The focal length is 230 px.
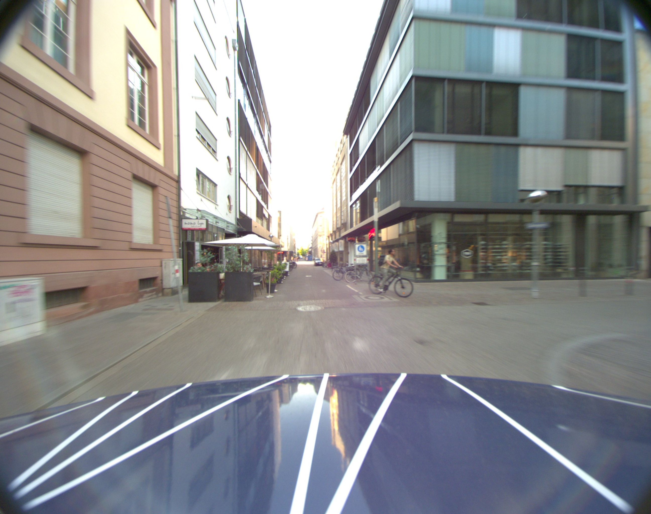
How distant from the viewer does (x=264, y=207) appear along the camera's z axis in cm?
3072

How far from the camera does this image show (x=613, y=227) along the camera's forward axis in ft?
45.8

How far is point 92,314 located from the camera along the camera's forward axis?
575cm

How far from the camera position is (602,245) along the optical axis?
47.6 feet

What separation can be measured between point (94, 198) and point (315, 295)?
7.44m

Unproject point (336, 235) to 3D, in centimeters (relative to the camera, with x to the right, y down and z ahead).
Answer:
(178, -423, 4020)

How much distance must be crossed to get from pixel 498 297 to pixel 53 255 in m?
13.2

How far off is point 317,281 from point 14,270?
12.2m

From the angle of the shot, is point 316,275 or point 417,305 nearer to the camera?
point 417,305

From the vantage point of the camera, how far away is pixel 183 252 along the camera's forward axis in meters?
11.2

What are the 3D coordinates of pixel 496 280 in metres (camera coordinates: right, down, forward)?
(9.23, 1.16, 12.42)

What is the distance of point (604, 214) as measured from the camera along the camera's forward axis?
12.8 metres

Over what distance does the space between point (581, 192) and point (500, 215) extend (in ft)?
18.4

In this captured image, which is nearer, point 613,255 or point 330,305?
point 330,305

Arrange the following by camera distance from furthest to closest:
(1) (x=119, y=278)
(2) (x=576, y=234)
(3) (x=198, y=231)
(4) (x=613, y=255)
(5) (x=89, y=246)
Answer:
(4) (x=613, y=255) → (2) (x=576, y=234) → (3) (x=198, y=231) → (1) (x=119, y=278) → (5) (x=89, y=246)

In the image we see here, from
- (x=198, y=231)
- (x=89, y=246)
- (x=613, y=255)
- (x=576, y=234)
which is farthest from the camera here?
(x=613, y=255)

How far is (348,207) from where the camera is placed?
29907 millimetres

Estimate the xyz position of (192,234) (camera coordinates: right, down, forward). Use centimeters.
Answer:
(-710, -130, 1204)

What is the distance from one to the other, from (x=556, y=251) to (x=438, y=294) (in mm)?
9053

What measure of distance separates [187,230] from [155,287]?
2.74m

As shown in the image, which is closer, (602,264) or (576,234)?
(576,234)

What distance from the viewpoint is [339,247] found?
117 feet

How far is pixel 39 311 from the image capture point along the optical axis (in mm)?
4447
